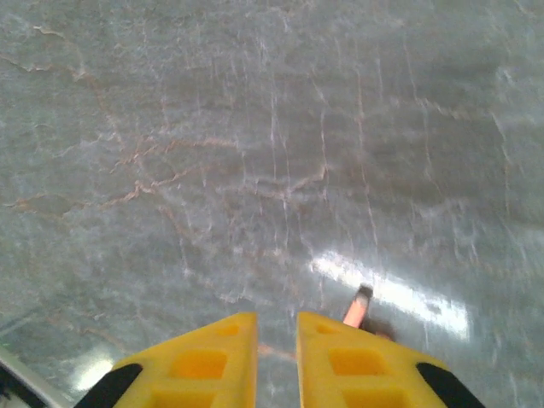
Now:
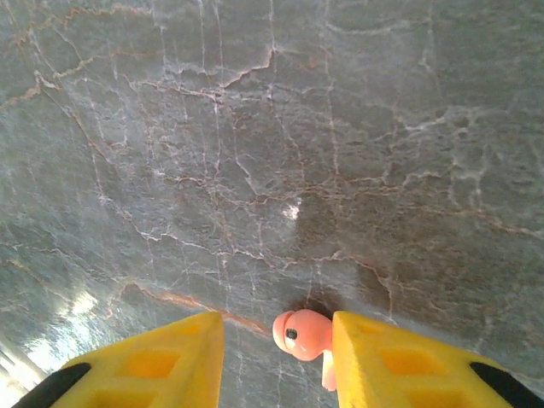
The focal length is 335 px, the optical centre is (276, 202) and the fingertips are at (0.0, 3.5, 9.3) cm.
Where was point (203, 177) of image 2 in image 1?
[275, 252]
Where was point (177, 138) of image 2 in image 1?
[253, 225]
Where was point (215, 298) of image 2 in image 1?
[285, 344]
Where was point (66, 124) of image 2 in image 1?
[158, 217]
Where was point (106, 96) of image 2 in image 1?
[195, 197]
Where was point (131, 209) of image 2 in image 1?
[211, 279]
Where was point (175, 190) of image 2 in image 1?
[251, 263]
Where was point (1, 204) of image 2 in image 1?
[88, 281]
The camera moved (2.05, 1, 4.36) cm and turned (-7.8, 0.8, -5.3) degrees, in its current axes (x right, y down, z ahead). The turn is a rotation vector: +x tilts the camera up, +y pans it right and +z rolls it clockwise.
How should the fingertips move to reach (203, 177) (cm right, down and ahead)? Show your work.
Match in image 1: (275, 252)
Lens distortion: small
With the camera's turn undone = (275, 252) rotated by (7.8, -0.8, 5.3) degrees = (268, 206)
Shift in x = 268 - 203 = 65 px
Pixels from centre = 268 - 276 = -8 px
Depth = (focal length * move right - pixels from centre * move ahead) / shift = (335 * 2.05 - (-8) * 4.36) / 65 = (686.75 - (-34.88)) / 65 = 721.63 / 65 = 11.1 cm
Right of the camera = (x - centre x) * depth / focal length = (203 - 276) * 11.1 / 335 = -2.4 cm
Down from the camera = (y - centre y) * depth / focal length = (177 - 202) * 11.1 / 335 = -0.8 cm
From the fingertips = (right, down, depth) - fingertips = (-2.4, -0.8, 11.1) - (0.0, 3.5, 9.3) = (-2.4, -4.3, 1.8) cm
Between the fingers? no
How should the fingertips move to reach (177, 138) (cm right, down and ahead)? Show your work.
Match in image 1: (253, 225)
Lens distortion: small
With the camera's turn undone = (253, 225) rotated by (7.8, -0.8, 5.3) degrees = (248, 177)
Shift in x = 248 - 177 = 71 px
Pixels from centre = 248 - 276 = -28 px
Depth = (focal length * move right - pixels from centre * move ahead) / shift = (335 * 2.05 - (-28) * 4.36) / 71 = (686.75 - (-122.08)) / 71 = 808.83 / 71 = 11.4 cm
Right of the camera = (x - centre x) * depth / focal length = (177 - 276) * 11.4 / 335 = -3.4 cm
Down from the camera = (y - centre y) * depth / focal length = (138 - 202) * 11.4 / 335 = -2.2 cm
From the fingertips = (right, down, depth) - fingertips = (-3.4, -2.2, 11.4) - (0.0, 3.5, 9.3) = (-3.4, -5.7, 2.1) cm
Between the fingers? no
